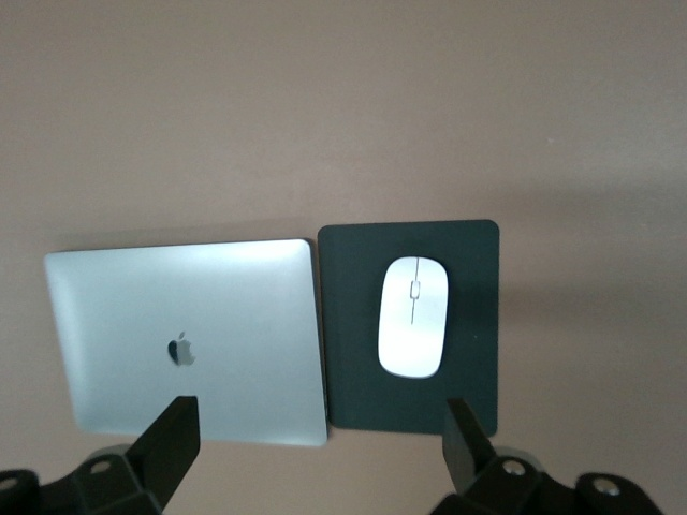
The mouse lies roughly 22.1 centimeters from the fingertips.
